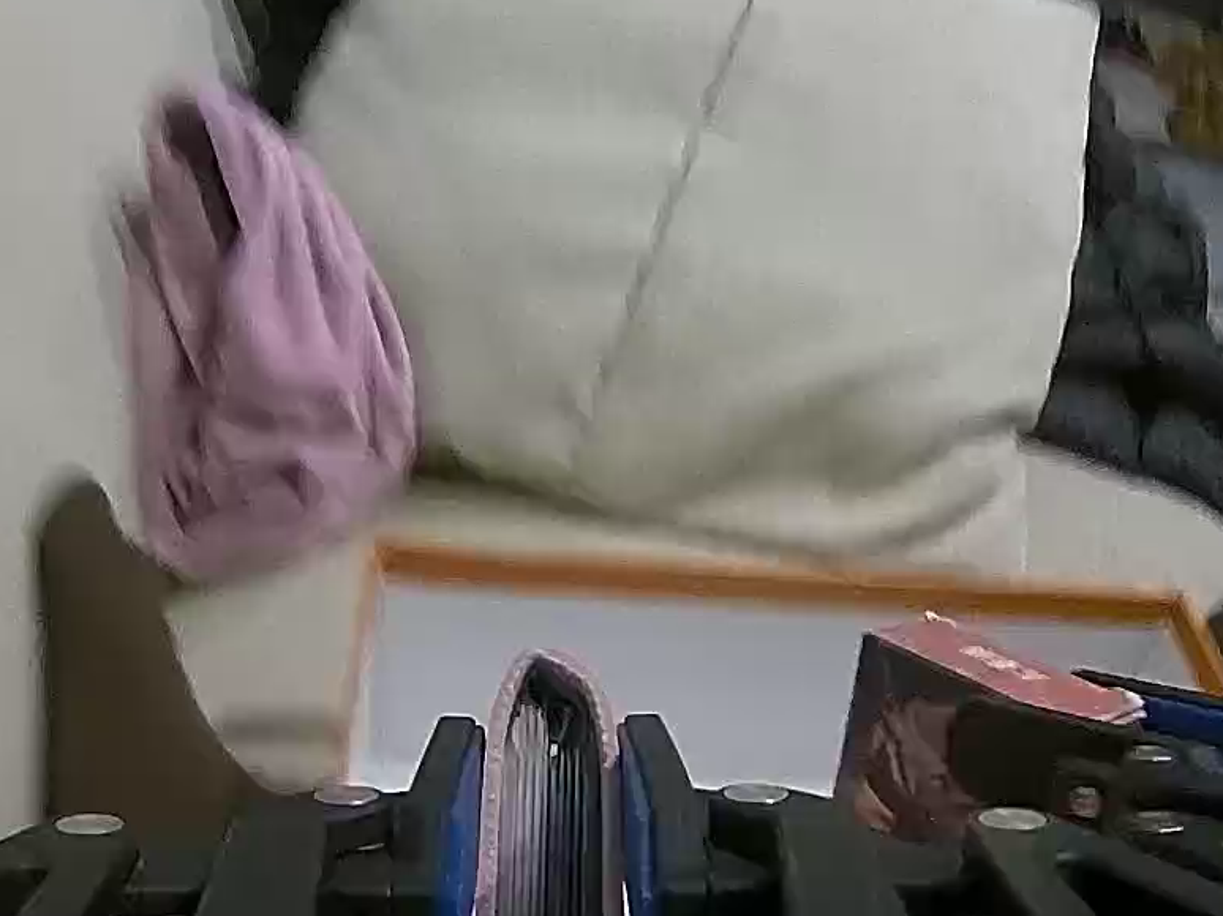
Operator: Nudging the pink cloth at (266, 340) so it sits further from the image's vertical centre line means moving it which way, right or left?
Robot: left
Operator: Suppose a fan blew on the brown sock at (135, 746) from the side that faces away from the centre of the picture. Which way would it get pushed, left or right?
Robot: right
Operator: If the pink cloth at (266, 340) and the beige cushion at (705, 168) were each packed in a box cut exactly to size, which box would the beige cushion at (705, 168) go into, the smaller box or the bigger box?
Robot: the bigger box
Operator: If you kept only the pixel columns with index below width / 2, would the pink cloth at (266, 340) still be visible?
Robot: yes
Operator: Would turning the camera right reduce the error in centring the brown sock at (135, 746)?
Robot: no
